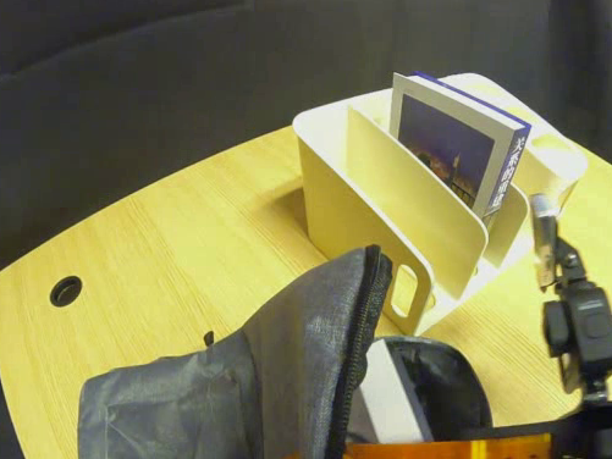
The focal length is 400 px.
Q1. How far into the scene is the blue book located at (455, 149), counting from the camera in inches? Roughly is fine.
A1. 16

Q2. What depth does the camera see the wooden table located at (143, 271) at in inches? Roughly is fine.
A2. 20

Q3. Measure the grey schoolbag located at (180, 430) to the cream bookshelf located at (375, 210), straight line. In inches, please. Roughly is fine.
A3. 12

Q4. From the camera's point of view, which is nearer: the cream bookshelf located at (375, 210) or the spot at (270, 119)?
A4. cream bookshelf located at (375, 210)

